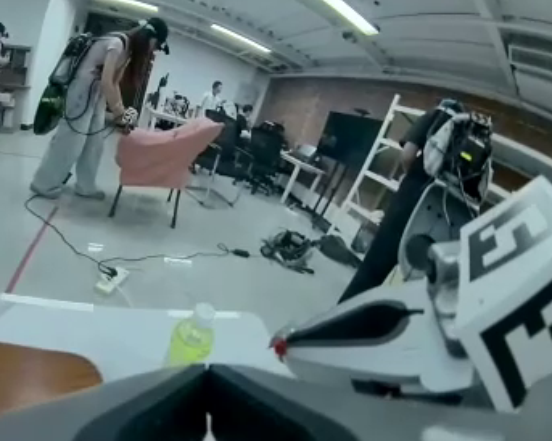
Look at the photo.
**I want to know how far pixel (x=53, y=266) is from the camera. (Unit: m) A rough figure will do. Format: JSON**
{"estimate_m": 0.8}

**Give me the range from the camera to pixel (x=237, y=70). (Unit: m) A rough figure will do. Format: JSON**
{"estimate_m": 5.3}

**Pixel (x=21, y=330) and pixel (x=341, y=382): which of them is farther from the lens? Format: JSON**
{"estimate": "pixel (x=21, y=330)"}

**Where along the depth axis is pixel (x=341, y=285), counting from the camera? (Unit: m) A rough figure will do. Format: JSON**
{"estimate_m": 2.2}

**I need to know if pixel (x=264, y=153) is closer than 8.3 m to the camera. Format: JSON**
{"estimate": true}

**distance camera pixel (x=345, y=126)
(Unit: m) A rough figure will do. Format: JSON**
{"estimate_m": 3.7}

